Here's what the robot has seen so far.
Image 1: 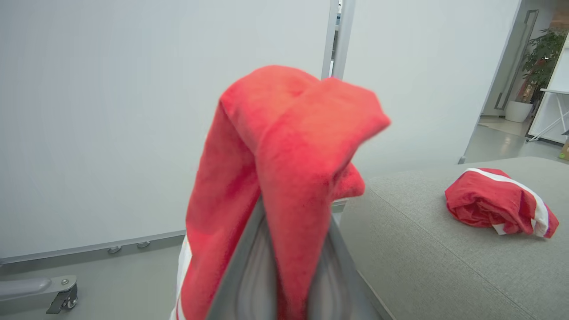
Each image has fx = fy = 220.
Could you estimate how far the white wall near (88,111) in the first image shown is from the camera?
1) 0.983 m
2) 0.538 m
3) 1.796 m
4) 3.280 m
2) 0.538 m
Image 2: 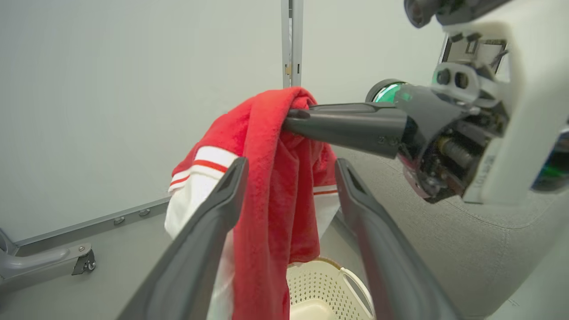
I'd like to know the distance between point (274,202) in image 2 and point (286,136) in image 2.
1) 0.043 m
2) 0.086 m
1) 0.043 m
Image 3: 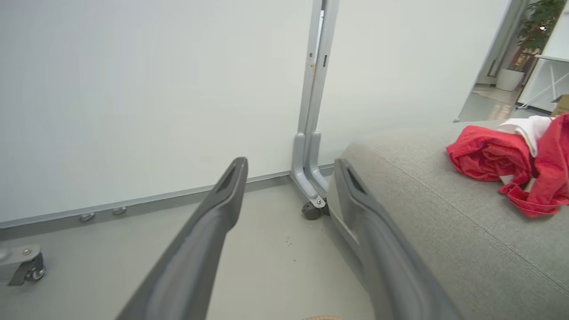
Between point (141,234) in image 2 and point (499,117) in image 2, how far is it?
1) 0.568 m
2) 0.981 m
2) 0.981 m
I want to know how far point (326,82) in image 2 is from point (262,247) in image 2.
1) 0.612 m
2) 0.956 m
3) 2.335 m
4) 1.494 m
2) 0.956 m
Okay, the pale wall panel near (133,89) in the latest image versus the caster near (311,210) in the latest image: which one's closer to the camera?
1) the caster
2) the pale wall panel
2) the pale wall panel
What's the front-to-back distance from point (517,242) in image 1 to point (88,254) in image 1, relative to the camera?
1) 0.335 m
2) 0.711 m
1) 0.335 m
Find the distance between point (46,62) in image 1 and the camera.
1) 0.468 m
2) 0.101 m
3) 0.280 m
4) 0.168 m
1) 0.468 m
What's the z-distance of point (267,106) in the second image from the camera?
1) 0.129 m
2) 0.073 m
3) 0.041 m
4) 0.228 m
1) 0.129 m
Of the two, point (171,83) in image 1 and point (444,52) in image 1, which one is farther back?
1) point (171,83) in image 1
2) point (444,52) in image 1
2) point (444,52) in image 1
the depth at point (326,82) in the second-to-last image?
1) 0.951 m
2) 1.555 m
1) 0.951 m
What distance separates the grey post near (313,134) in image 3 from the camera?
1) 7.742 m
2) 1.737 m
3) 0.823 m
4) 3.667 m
3) 0.823 m
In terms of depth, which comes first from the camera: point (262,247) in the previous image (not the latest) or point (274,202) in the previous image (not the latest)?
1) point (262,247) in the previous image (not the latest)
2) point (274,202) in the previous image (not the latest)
1) point (262,247) in the previous image (not the latest)
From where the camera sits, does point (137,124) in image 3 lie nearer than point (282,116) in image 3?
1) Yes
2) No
1) Yes
